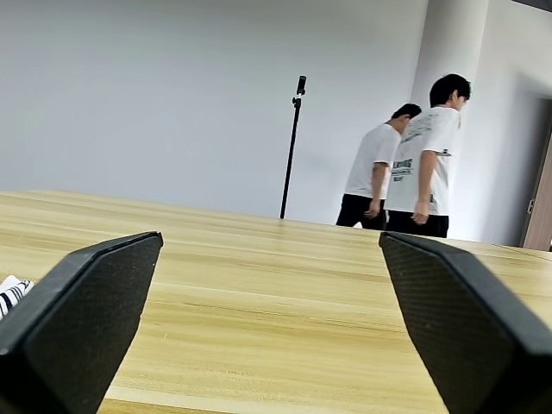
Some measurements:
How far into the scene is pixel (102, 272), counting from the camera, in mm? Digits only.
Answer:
66
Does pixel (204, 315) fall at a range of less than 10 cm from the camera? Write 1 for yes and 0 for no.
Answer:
0
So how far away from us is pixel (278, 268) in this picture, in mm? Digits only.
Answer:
418
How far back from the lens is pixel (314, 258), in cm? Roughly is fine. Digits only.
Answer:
50
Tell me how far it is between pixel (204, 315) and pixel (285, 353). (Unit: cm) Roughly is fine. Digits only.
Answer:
9
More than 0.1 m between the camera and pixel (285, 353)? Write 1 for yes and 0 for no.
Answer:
1
